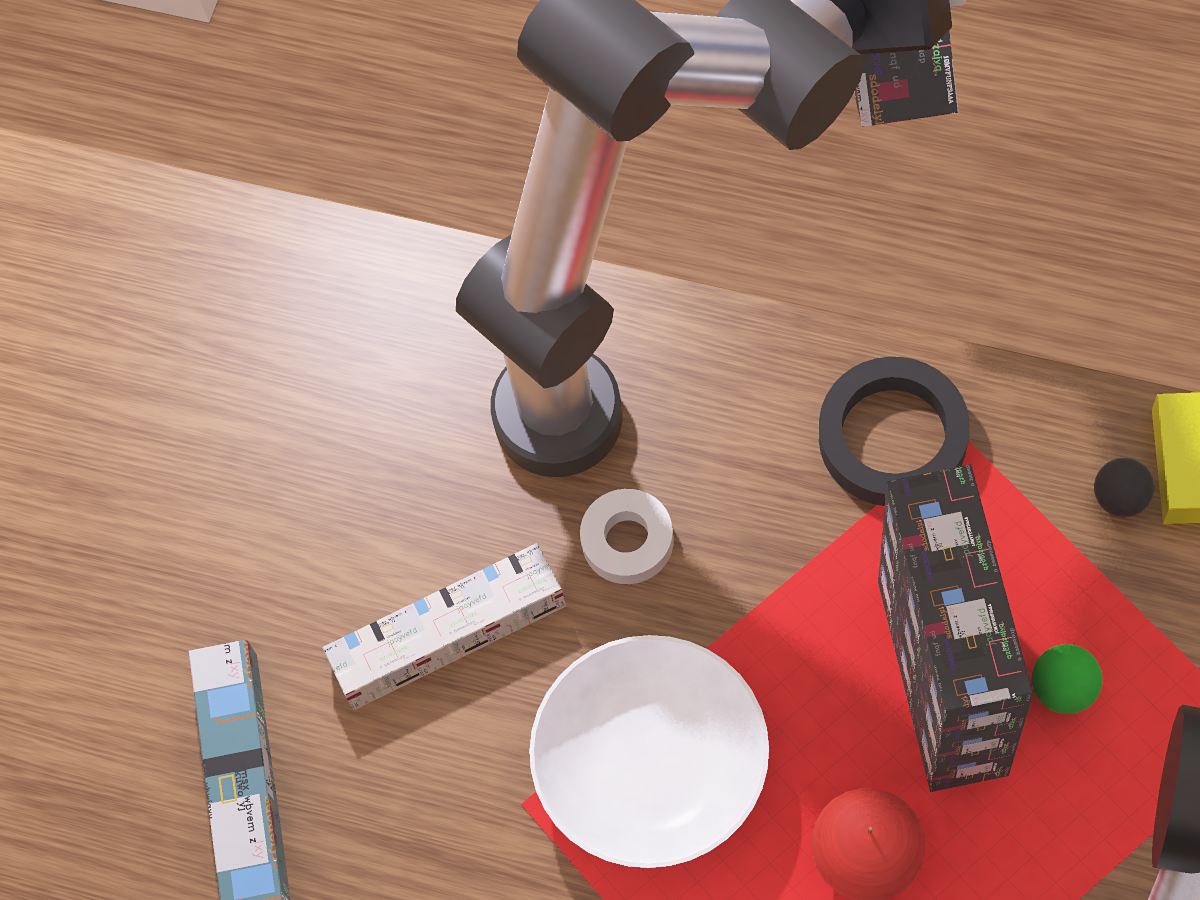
The distance from the camera to the box at <952, 628> is 1.59m.
From where the picture was taken, the ball at <1124, 487> is about 1.79m away.
A straight line from the ball at <1124, 487> to the box at <952, 628> would be 0.26m long.
Measured from the camera, the spot at pixel <1147, 264> is 2.64m away.
The distance from the camera to the spot at pixel <693, 0> is 2.80m.
